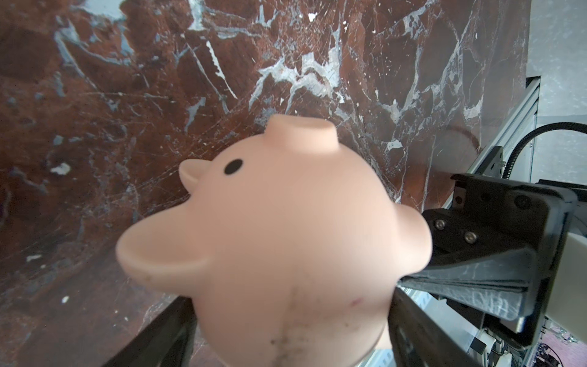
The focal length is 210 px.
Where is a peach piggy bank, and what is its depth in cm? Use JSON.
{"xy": [288, 246], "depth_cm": 6.2}
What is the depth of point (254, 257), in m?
0.063
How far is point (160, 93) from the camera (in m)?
0.112
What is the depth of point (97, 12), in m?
0.094
